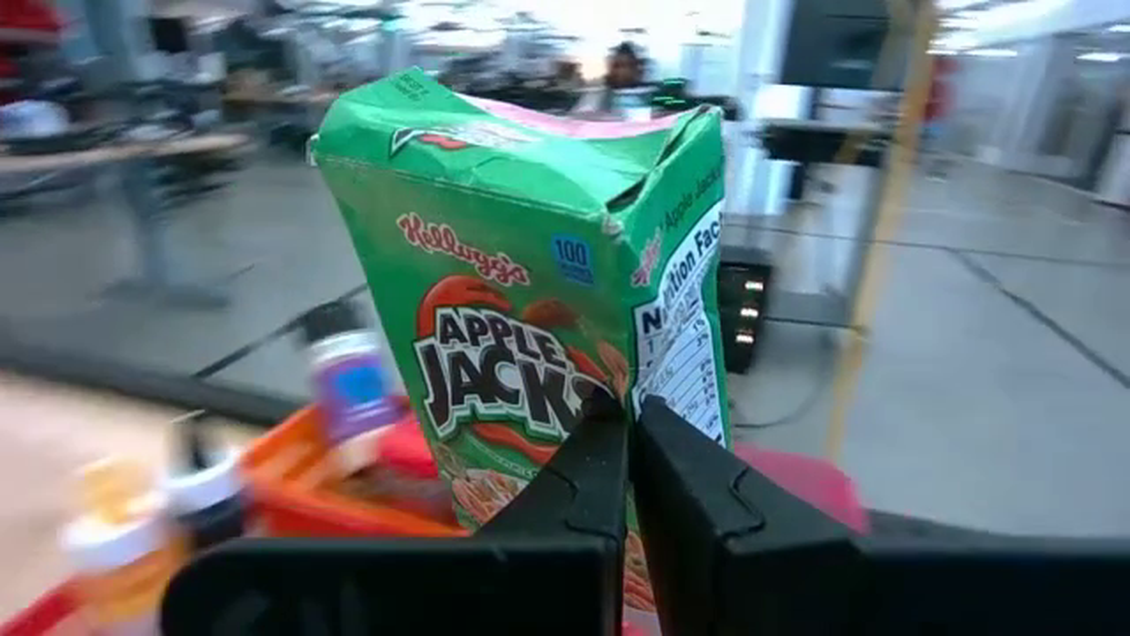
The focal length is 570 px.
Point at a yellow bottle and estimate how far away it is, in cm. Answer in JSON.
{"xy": [124, 546], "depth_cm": 21.8}
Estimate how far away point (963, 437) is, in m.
2.06
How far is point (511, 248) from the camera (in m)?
0.10
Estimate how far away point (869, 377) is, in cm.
245.2
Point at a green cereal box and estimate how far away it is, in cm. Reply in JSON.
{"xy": [532, 218], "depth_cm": 9.3}
